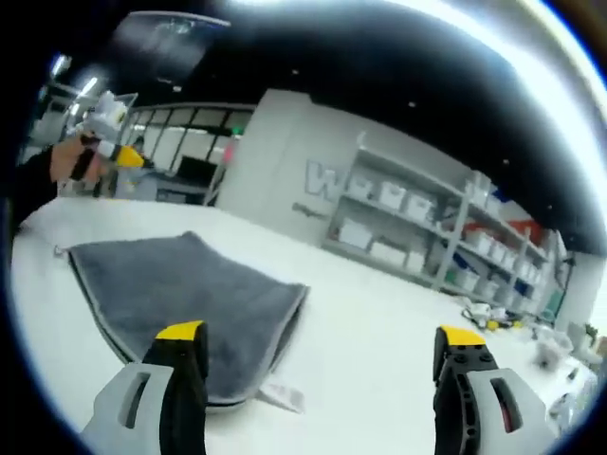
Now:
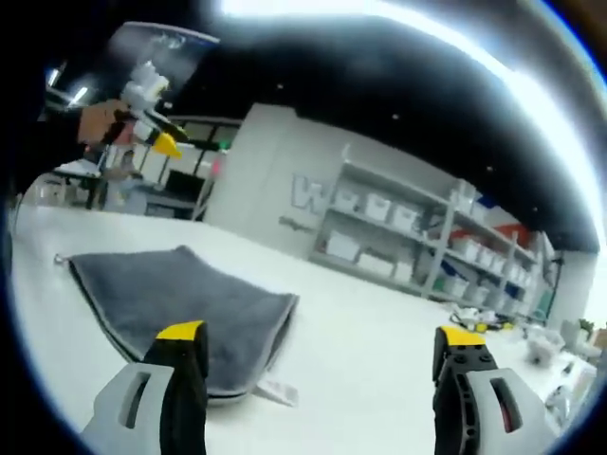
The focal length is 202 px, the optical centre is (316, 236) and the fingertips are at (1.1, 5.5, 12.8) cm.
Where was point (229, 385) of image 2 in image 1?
[228, 392]
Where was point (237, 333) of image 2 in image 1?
[243, 326]
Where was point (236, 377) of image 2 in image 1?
[236, 384]
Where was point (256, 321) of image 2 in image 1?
[263, 314]
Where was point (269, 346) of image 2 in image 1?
[275, 345]
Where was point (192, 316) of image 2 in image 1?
[195, 308]
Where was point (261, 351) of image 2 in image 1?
[265, 352]
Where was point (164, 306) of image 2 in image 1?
[164, 299]
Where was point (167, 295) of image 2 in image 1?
[170, 284]
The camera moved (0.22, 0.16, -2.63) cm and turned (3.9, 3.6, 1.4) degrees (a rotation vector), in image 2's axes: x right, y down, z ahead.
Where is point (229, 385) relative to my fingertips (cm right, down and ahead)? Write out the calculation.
Same point in image 1: (228, 392)
Lens distortion: too large to triangulate
Depth: about 13.3 cm
Right of the camera: about -7.9 cm
Down from the camera: about 13.5 cm
From the fingertips = (right, down, depth) - fingertips = (-7.9, 13.5, 13.3) - (1.1, 5.5, 12.8) = (-9.0, 8.0, 0.5) cm
Between the fingers? no
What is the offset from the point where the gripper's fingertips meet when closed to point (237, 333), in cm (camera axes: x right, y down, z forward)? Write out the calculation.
Same point in image 1: (243, 326)
Lens distortion: too large to triangulate
Depth: about 23.6 cm
Right of the camera: about -10.6 cm
Down from the camera: about 13.0 cm
From the fingertips = (right, down, depth) - fingertips = (-10.6, 13.0, 23.6) - (1.1, 5.5, 12.8) = (-11.7, 7.5, 10.8) cm
Between the fingers? no
